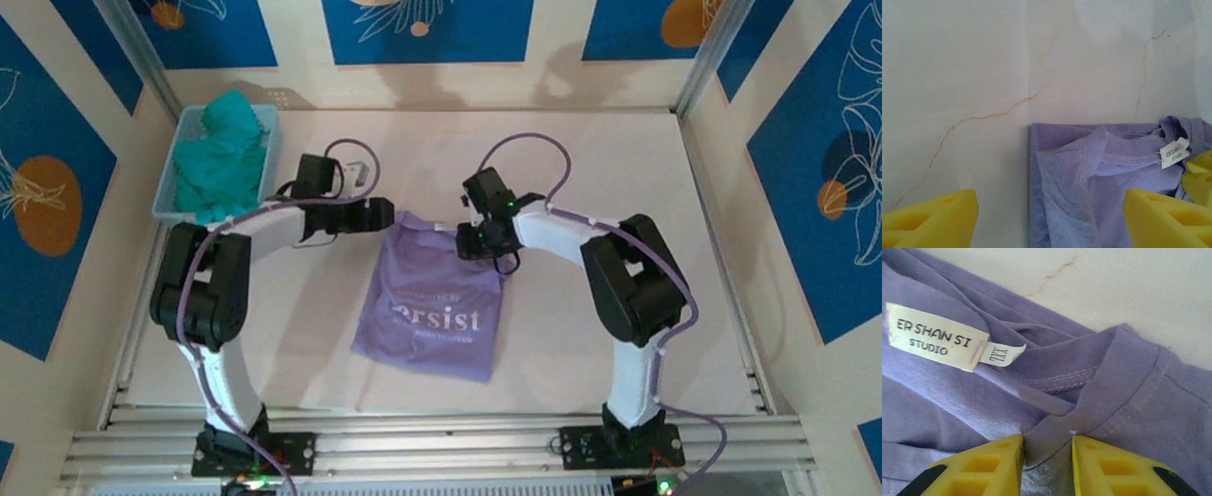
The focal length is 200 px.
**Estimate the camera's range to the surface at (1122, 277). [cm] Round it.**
10 centimeters

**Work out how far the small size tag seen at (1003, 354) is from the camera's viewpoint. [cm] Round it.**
8 centimeters

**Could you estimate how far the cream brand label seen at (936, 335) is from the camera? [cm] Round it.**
8 centimeters

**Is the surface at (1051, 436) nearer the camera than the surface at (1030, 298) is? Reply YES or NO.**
YES

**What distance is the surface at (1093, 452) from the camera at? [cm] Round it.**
7 centimeters

